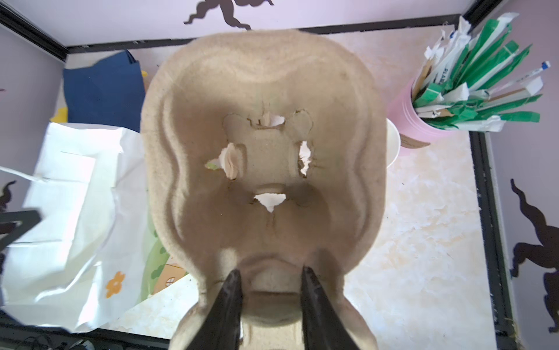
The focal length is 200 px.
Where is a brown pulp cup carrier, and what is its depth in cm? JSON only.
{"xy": [263, 90], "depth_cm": 9.6}
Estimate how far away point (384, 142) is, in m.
0.08
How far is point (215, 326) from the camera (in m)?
0.06
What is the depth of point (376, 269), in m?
0.41
